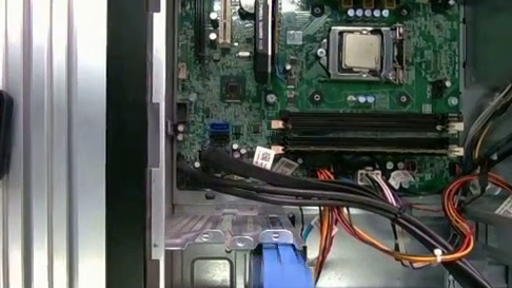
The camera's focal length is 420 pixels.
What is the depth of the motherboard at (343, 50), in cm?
35.9
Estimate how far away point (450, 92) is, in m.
0.36
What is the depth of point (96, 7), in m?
0.37
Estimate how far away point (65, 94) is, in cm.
36.6
